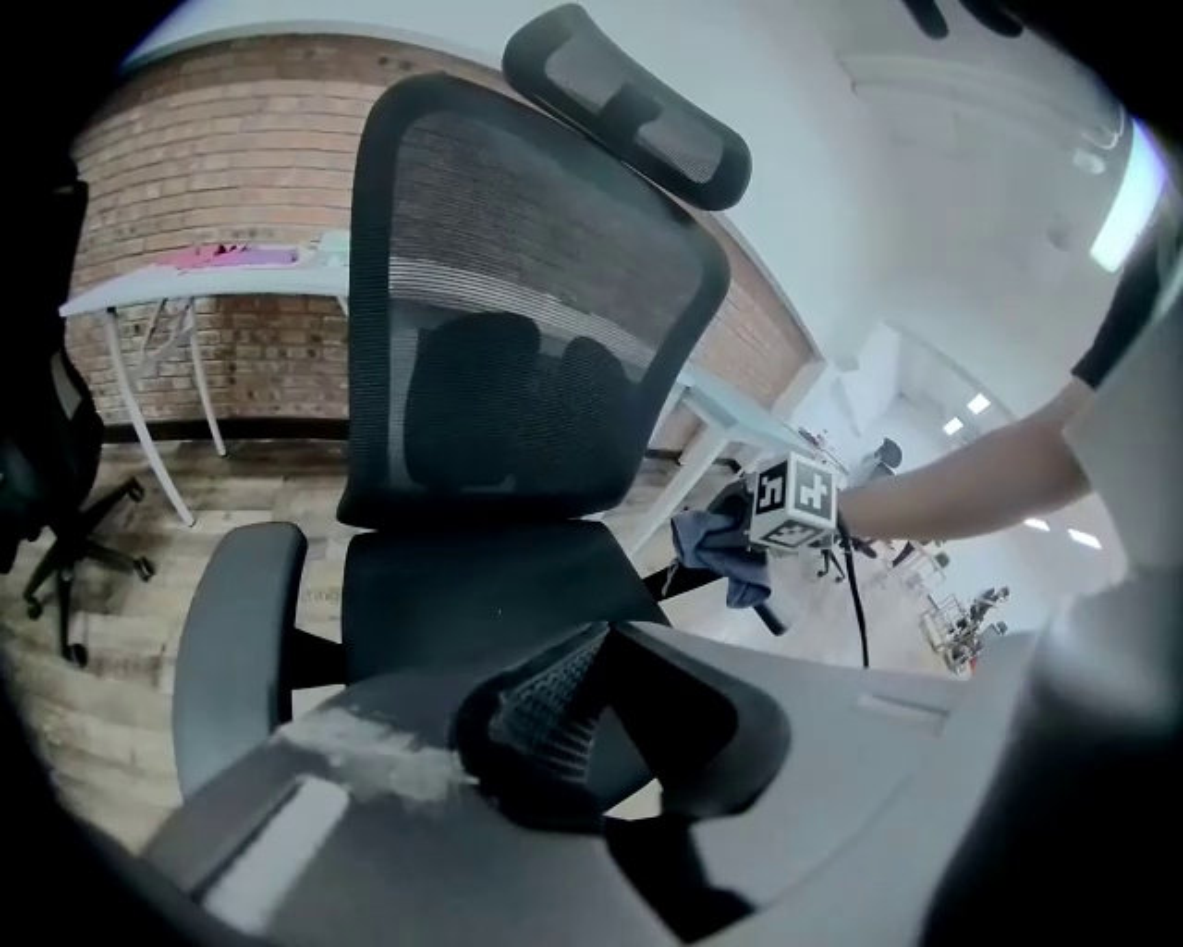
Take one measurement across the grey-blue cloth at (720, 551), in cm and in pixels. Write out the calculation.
Actual span ≈ 17.1 cm
Opposite edges: (677, 514), (770, 594)
Span in the image = √((770 − 677)² + (594 − 514)²) = 123 px
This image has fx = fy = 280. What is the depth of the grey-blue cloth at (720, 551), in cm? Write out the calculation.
Depth = focal length × actual span ÷ span in the image = 280 × 17.1 ÷ 123 = 38.9 cm
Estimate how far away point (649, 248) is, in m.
0.298
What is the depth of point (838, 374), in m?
2.109
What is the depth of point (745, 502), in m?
0.344
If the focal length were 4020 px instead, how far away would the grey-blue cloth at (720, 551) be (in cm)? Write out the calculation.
Depth = focal length × actual span ÷ span in the image = 4020 × 17.1 ÷ 123 = 558.9 cm
